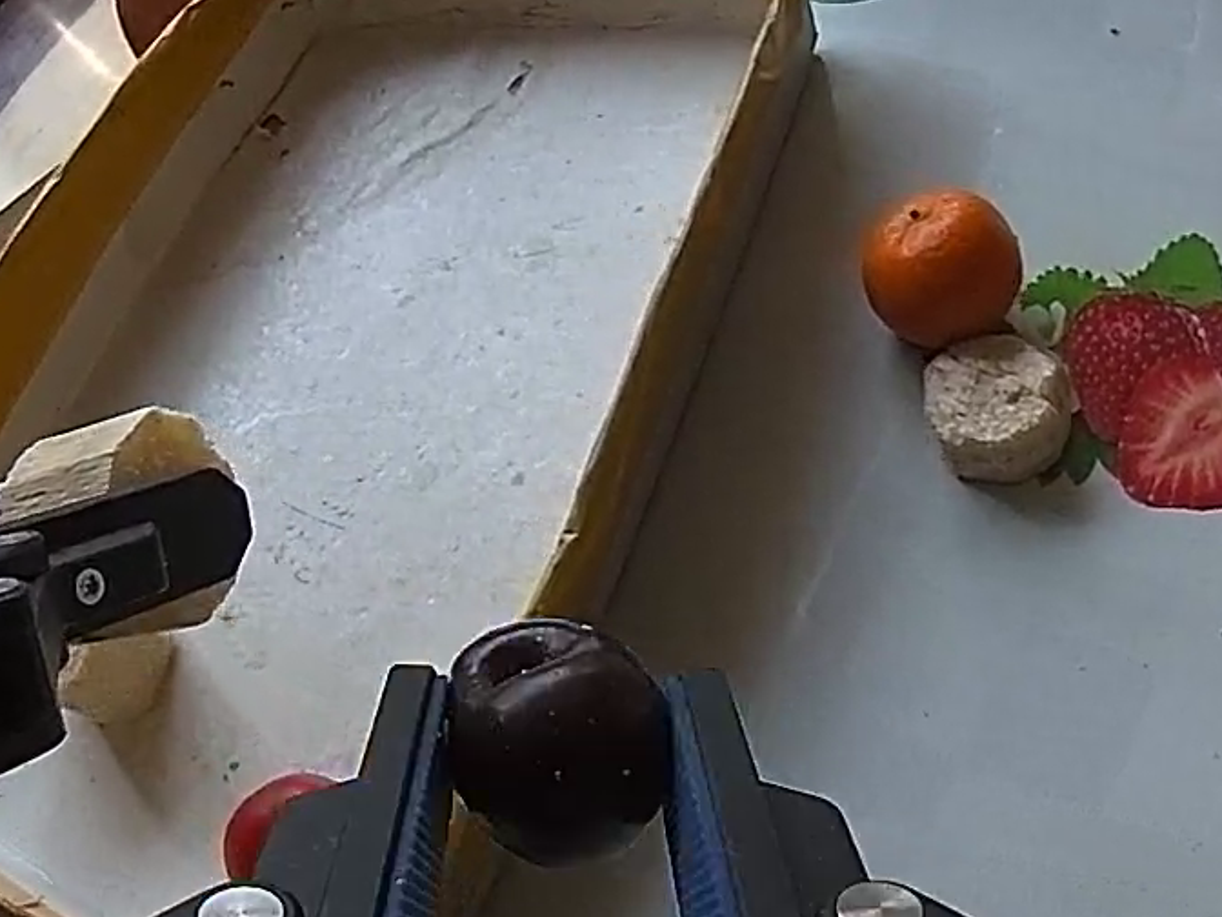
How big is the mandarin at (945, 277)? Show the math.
True size: about 3.4 cm
Edge pixels: (914, 194), (970, 342)
Size in pixels = sqrt((970 - 914)^2 + (342 - 194)^2) = 158 px
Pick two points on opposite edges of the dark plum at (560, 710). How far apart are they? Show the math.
True size: about 2.7 cm
Edge pixels: (560, 619), (560, 865)
Size in pixels = 865 - 619 = 246 px
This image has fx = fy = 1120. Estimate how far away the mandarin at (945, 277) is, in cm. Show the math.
Distance = focal length * true size / size in pixels = 1120 * 3.4 / 158 = 24.1 cm
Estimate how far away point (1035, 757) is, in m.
0.186
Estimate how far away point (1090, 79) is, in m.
0.268
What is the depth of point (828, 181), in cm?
27.8
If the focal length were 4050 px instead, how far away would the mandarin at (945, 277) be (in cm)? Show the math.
Distance = focal length * true size / size in pixels = 4050 * 3.4 / 158 = 87.2 cm
